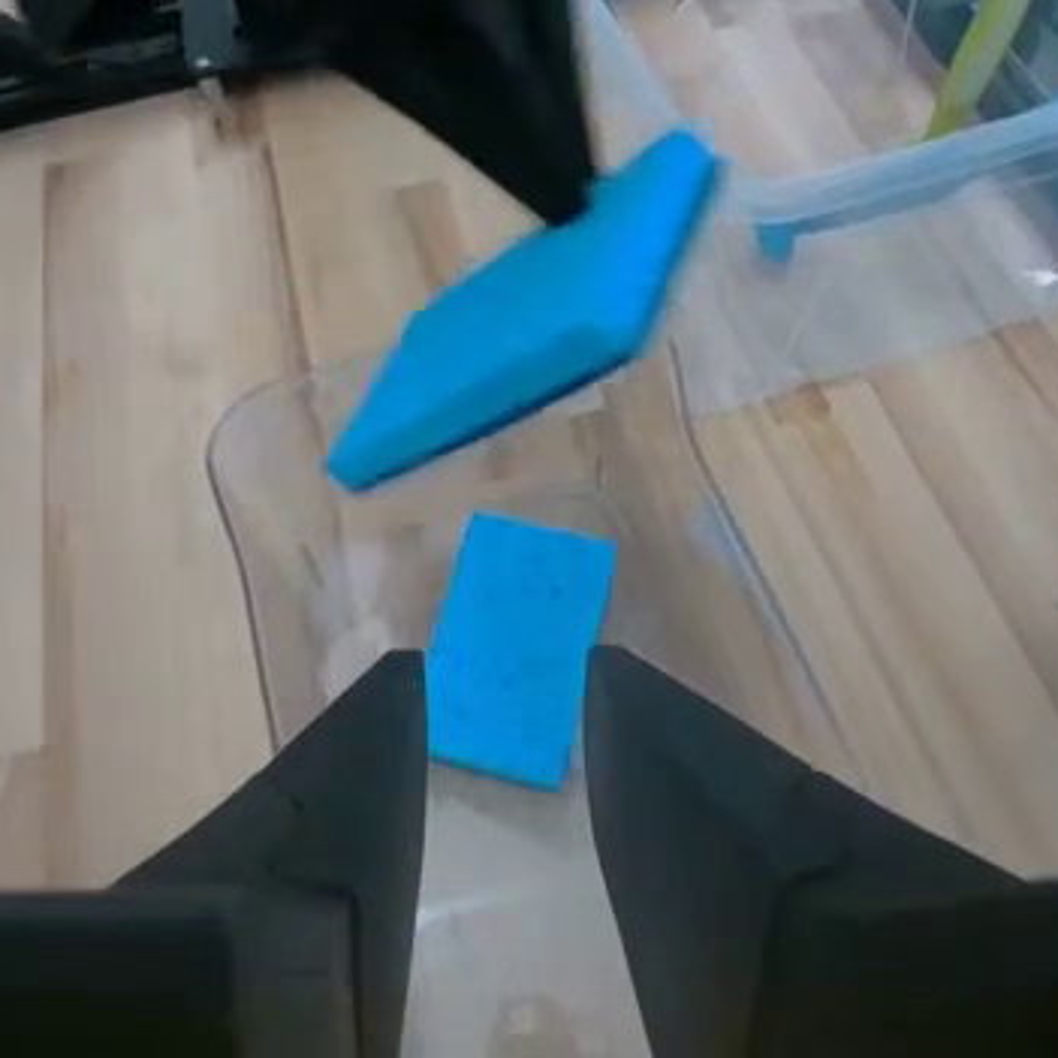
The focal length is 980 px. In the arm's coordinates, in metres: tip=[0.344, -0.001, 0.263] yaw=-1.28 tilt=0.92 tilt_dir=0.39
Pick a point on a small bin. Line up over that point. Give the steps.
Small bin: at (522, 984)
Where the gripper would land: (541, 981)
Offset right in the picture ≈ -0.006 m
Offset up in the picture ≈ 0.000 m
Picture right, in the arm's axes = (cos(yaw), sin(yaw)) = (cos(-1.28), sin(-1.28)) = (0.287, -0.958)
Picture up, in the arm's axes = (-sin(yaw), cos(yaw)) = (0.958, 0.287)
Move = offset right * picture right + offset up * picture up = -0.006 * (0.287, -0.958) + 0.000 * (0.958, 0.287) = (-0.002, 0.006) m
Target = tip + move = (0.344, -0.001) + (-0.002, 0.006) = (0.342, 0.005) m
Length of the move = sqrt((-0.002)^2 + 0.006^2) = 0.006 m
Lined up already (within 0.02 m)? 0.006 < 0.02, so yes
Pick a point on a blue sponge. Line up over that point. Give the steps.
Blue sponge: at (522, 610)
Where the gripper would land: (541, 981)
Offset right in the picture ≈ 0.001 m
Offset up in the picture ≈ 0.133 m
Picture right, in the arm's axes = (cos(yaw), sin(yaw)) = (cos(-1.28), sin(-1.28)) = (0.287, -0.958)
Picture up, in the arm's axes = (-sin(yaw), cos(yaw)) = (0.958, 0.287)
Move = offset right * picture right + offset up * picture up = 0.001 * (0.287, -0.958) + 0.133 * (0.958, 0.287) = (0.128, 0.037) m
Target = tip + move = (0.344, -0.001) + (0.128, 0.037) = (0.472, 0.036) m
Length of the move = sqrt(0.128^2 + 0.037^2) = 0.133 m
Lined up already (within 0.02 m)? 0.133 >= 0.02, so no
